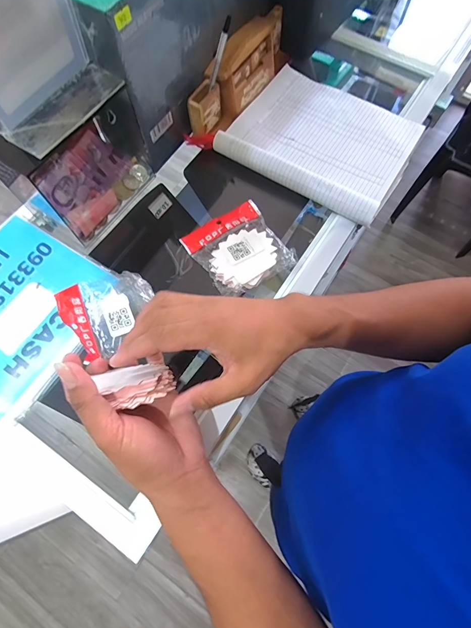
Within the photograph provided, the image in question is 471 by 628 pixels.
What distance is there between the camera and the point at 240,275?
0.411 meters

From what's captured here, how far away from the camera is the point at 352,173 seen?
1.531ft

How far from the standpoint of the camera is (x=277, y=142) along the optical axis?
492mm

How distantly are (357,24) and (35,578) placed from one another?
2.052 metres

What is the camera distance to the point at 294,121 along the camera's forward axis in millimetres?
501

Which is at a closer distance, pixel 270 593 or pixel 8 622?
pixel 270 593

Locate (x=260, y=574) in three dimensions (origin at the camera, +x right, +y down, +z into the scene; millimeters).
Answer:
(21, 224, 280)

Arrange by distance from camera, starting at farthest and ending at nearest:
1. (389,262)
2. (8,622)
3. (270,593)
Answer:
(389,262)
(8,622)
(270,593)

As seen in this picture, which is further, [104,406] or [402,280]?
[402,280]

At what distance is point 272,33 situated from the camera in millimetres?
502

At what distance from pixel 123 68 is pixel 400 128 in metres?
0.389

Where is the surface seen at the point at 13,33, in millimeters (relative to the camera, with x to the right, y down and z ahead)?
(-190, -240, 287)

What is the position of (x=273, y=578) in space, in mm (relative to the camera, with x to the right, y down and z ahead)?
(34, 232, 286)

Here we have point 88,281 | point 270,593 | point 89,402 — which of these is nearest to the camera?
point 89,402

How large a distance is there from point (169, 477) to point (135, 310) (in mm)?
200

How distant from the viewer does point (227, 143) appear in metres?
0.466

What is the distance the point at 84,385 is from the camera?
0.823 feet

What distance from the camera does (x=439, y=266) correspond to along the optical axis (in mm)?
1550

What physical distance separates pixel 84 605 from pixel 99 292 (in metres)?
1.330

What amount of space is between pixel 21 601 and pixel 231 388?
147.9 centimetres

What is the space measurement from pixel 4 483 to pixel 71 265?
2.848ft

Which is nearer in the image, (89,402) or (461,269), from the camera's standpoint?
(89,402)

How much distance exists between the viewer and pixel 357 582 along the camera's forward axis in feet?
0.644
